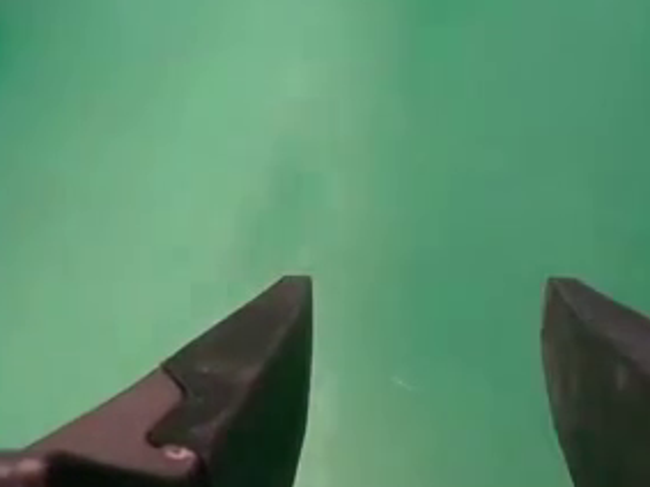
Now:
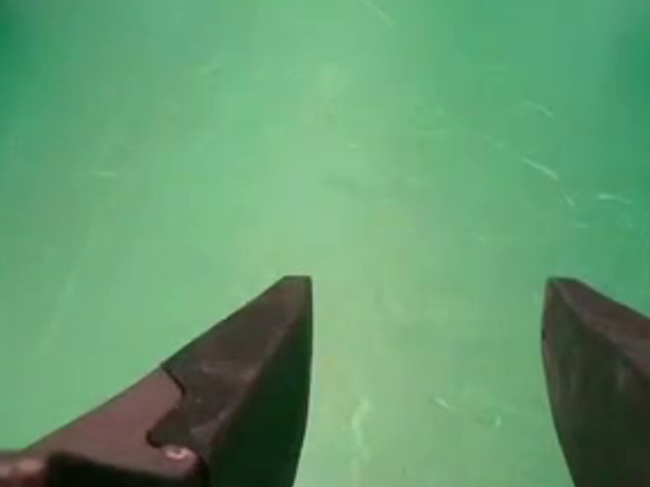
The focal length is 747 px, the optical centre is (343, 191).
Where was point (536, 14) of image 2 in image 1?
[494, 17]
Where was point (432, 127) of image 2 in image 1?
[396, 125]
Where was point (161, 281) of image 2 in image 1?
[140, 273]
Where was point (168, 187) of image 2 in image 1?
[144, 183]
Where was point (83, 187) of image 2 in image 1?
[61, 183]
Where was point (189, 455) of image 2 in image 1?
on the gripper
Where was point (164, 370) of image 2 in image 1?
on the gripper
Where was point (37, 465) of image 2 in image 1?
on the gripper
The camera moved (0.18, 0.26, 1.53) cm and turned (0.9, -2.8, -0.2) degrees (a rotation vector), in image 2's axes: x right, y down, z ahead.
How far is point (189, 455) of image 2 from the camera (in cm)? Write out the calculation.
Match in image 1: it moves with the camera, so can't triangulate
Estimated depth ≈ 5.8 cm
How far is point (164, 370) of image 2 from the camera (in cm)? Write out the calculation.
Match in image 1: it moves with the camera, so can't triangulate
Estimated depth ≈ 7.4 cm
